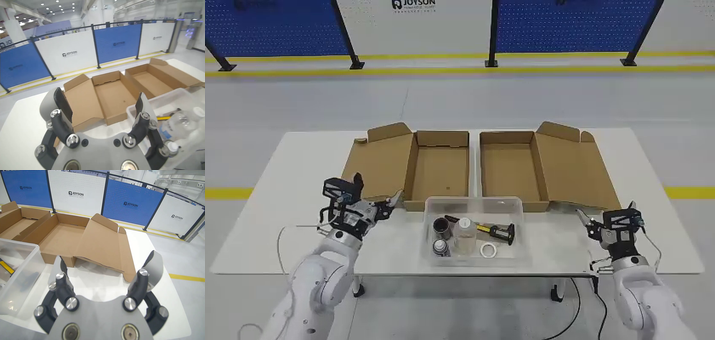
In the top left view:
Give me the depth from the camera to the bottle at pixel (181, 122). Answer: 19 cm
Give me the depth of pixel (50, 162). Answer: 6 cm
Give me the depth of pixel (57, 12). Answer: 239 cm
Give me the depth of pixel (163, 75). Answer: 49 cm
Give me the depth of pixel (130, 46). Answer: 248 cm
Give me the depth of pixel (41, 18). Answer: 228 cm
